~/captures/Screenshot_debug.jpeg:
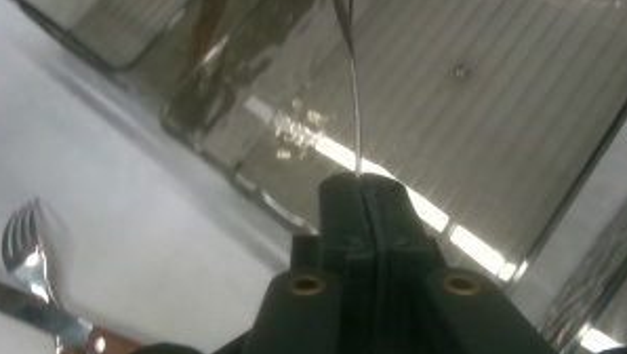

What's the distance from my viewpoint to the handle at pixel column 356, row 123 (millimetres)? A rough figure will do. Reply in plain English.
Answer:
It's 258mm away.
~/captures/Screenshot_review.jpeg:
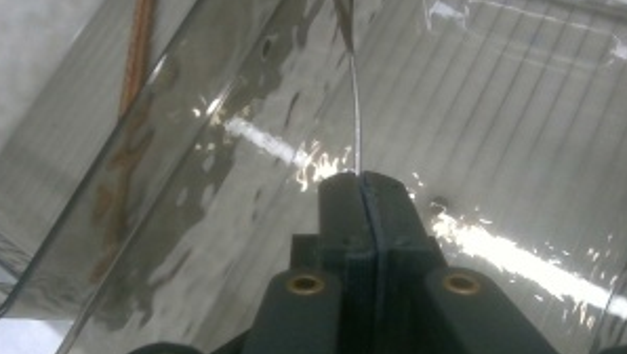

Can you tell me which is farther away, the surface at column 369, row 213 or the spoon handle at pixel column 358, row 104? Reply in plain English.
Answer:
The farther one is the spoon handle at pixel column 358, row 104.
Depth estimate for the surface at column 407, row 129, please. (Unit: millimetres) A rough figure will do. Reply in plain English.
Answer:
It's 221mm away.
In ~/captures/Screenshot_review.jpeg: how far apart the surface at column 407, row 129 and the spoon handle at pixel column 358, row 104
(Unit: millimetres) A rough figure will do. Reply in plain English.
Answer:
28mm or so.
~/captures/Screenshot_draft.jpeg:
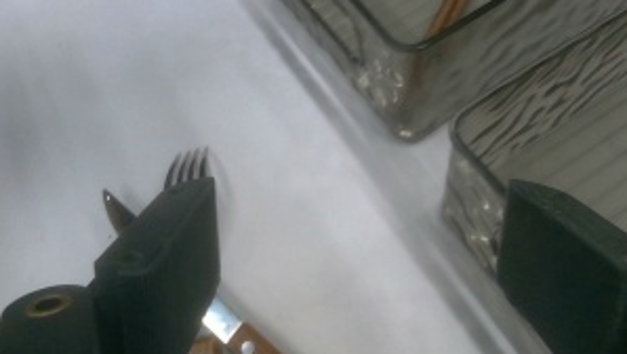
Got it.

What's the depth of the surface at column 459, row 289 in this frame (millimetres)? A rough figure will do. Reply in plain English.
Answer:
Maybe 204mm.
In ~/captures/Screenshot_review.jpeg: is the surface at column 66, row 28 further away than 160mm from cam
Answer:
Yes
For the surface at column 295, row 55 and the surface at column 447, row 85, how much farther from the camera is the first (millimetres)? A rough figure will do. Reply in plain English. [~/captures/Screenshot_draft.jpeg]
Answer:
The surface at column 295, row 55 is farther by 71mm.
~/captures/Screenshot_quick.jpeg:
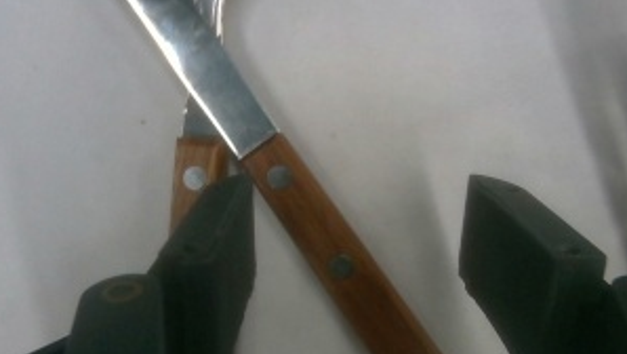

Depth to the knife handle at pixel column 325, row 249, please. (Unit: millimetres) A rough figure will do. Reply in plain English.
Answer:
Approximately 115mm.
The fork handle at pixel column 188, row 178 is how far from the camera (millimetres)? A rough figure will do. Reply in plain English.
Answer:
I'd estimate 118mm.
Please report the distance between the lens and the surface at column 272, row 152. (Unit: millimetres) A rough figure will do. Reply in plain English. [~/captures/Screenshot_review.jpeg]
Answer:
I'd estimate 215mm.
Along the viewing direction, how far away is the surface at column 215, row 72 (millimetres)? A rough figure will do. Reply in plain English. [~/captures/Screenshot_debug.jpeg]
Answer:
The depth is 212mm.
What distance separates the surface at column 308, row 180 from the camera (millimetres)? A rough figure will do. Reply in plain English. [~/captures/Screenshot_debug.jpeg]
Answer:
Maybe 256mm.
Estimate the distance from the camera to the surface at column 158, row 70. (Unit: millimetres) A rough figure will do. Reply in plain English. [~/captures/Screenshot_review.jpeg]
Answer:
It's about 176mm away.
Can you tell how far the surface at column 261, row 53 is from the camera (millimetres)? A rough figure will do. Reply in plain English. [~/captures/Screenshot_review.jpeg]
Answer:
I'd estimate 176mm.
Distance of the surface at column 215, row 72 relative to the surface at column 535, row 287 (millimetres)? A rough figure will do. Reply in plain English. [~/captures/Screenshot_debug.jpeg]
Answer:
My estimate is 181mm.
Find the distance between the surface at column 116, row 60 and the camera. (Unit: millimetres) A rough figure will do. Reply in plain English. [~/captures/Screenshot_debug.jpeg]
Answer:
The camera is 318mm from the surface at column 116, row 60.
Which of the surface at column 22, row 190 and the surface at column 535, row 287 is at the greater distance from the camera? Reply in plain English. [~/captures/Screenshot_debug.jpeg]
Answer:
The surface at column 22, row 190 lies farther out.
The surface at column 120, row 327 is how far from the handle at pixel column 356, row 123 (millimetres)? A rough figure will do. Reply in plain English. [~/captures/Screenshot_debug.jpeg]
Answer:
Close to 171mm.
